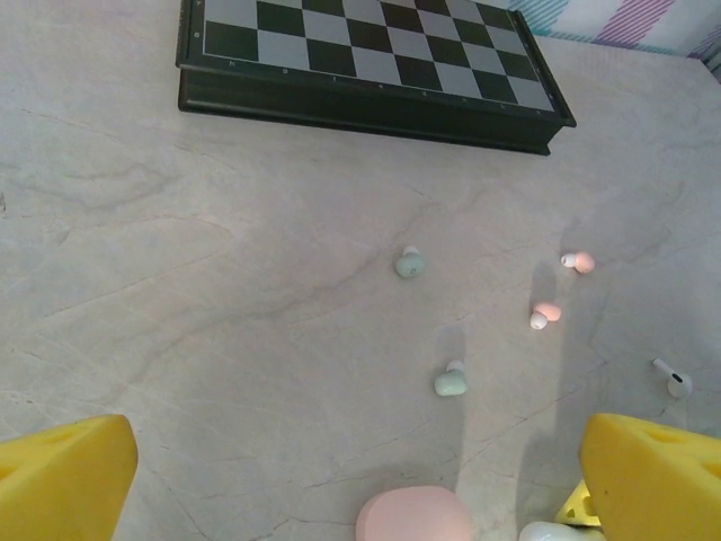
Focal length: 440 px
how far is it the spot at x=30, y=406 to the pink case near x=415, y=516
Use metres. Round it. around 0.20 m
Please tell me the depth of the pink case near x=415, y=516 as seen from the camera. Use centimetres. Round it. around 23 cm
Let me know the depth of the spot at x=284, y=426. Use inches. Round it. around 10 in
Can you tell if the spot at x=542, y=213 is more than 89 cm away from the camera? no
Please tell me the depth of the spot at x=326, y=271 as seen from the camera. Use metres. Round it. around 0.31 m
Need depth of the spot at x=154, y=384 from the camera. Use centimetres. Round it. around 25 cm
